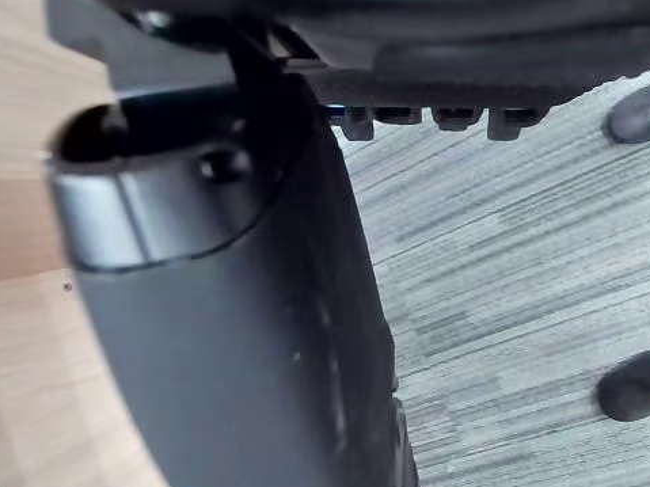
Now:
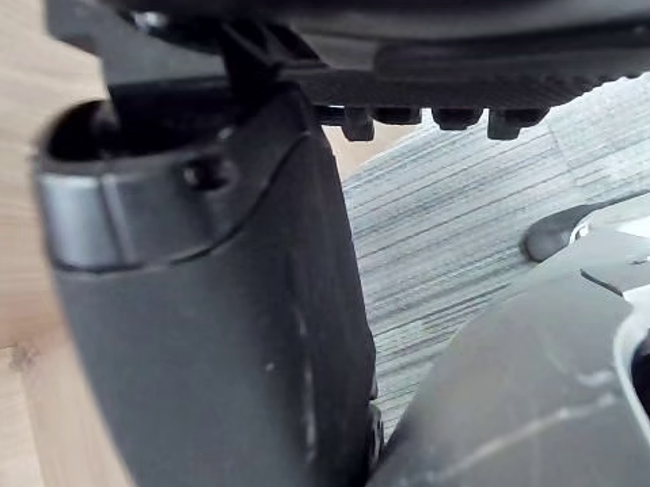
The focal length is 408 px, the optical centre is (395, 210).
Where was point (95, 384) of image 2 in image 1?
moved
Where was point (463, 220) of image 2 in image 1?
hidden
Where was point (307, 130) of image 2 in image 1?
on the gripper
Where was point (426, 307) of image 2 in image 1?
[502, 200]
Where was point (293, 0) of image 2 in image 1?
on the gripper
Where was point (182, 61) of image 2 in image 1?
moved
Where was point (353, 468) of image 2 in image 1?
on the gripper
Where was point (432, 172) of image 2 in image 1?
hidden
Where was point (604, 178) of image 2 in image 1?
out of view
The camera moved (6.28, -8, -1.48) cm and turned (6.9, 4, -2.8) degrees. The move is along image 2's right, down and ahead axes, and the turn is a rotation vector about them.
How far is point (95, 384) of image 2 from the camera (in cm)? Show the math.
Match in image 1: it moved, so can't triangulate
Estimated depth ≈ 5.0 cm
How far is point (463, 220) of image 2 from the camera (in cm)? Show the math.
Match in image 1: hidden, so can't triangulate
Estimated depth ≈ 59.6 cm
